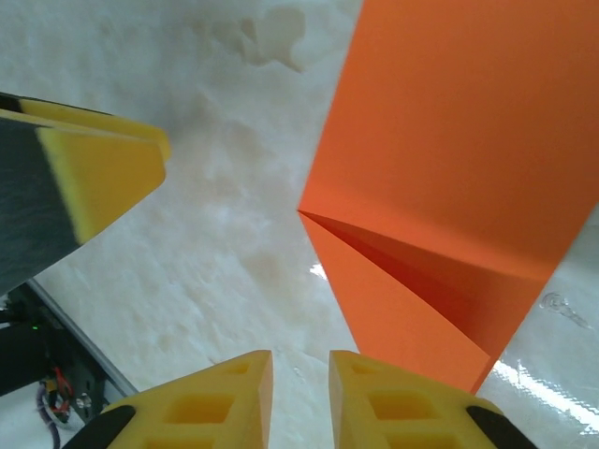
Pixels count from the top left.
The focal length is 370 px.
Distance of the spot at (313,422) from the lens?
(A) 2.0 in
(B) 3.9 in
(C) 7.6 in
C
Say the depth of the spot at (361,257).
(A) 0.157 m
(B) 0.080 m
A
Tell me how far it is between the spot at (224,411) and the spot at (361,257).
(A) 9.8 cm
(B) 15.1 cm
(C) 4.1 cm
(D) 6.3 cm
A
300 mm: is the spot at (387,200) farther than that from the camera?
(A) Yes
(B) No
B
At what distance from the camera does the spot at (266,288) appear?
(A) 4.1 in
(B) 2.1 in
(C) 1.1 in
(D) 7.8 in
D
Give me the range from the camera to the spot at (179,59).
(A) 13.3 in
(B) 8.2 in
B
